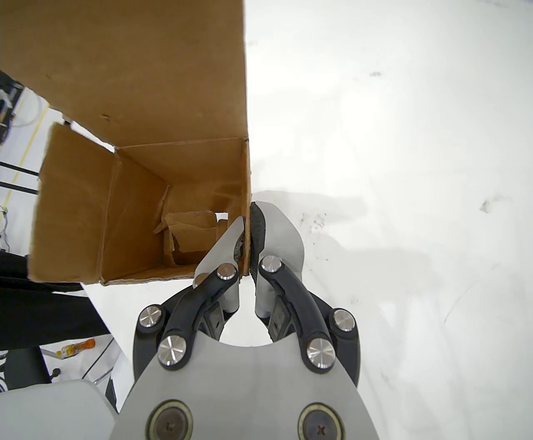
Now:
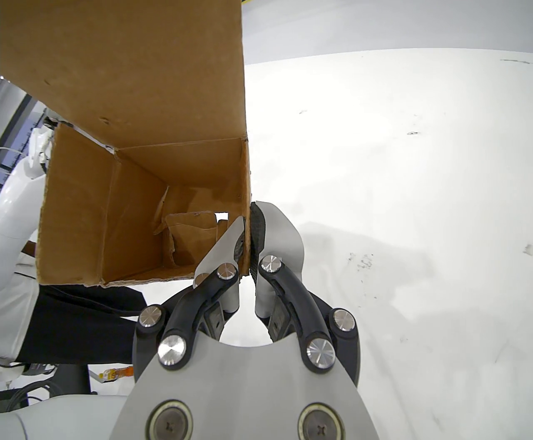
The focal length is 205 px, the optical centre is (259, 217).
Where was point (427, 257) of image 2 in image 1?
[381, 215]
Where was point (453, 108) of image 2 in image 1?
[419, 48]
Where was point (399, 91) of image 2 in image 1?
[362, 25]
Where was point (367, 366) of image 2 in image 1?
hidden
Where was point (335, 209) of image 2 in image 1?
[287, 164]
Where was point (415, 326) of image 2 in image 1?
[366, 286]
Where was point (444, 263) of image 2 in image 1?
[398, 220]
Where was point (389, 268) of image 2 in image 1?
[342, 228]
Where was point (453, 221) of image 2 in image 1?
[410, 175]
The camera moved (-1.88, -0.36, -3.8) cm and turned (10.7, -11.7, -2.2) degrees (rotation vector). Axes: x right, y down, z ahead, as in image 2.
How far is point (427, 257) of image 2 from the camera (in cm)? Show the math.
In image 1: (381, 215)
Lens distortion: too large to triangulate
Depth by eye ≈ 18.8 cm
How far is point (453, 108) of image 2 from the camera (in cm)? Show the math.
In image 1: (419, 48)
Lens distortion: too large to triangulate
Depth by eye ≈ 21.8 cm
